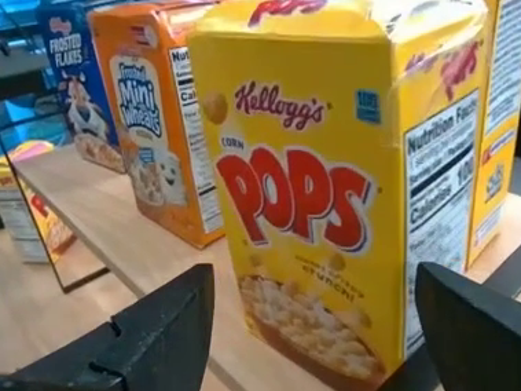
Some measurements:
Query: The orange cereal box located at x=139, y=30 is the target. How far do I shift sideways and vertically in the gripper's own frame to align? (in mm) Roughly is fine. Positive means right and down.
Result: (-74, -59)
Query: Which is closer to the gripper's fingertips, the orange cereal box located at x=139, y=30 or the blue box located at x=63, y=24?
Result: orange cereal box
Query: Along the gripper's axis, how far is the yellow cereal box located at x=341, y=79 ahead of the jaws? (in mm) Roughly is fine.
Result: 9
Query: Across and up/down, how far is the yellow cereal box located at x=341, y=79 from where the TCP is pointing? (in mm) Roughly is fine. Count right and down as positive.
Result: (4, -47)
